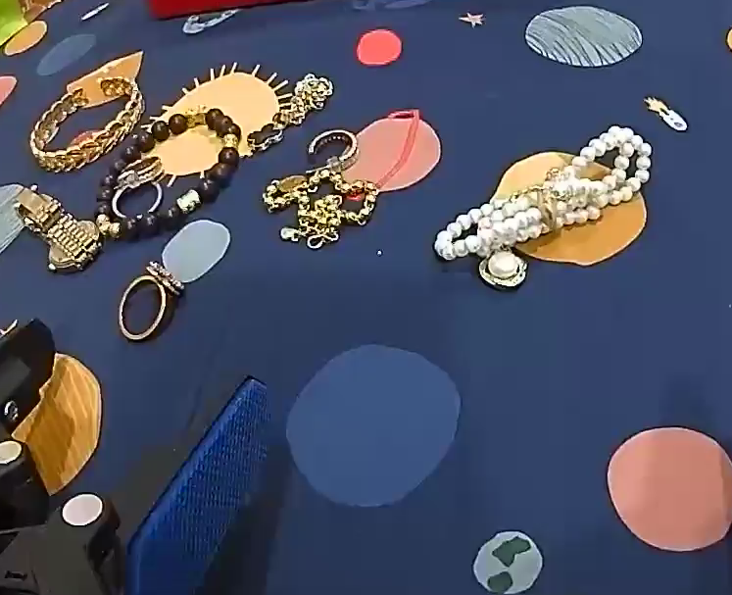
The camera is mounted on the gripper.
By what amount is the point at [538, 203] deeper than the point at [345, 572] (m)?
0.034 metres

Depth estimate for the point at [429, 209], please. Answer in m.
0.184 metres

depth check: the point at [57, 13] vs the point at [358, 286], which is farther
The point at [57, 13]

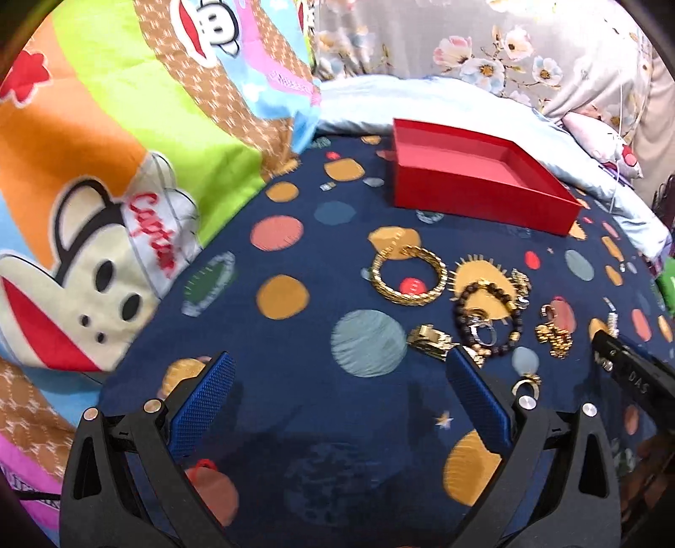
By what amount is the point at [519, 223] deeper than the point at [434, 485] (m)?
0.148 metres

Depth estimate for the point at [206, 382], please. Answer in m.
0.083 metres

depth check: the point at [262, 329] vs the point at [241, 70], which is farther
The point at [241, 70]

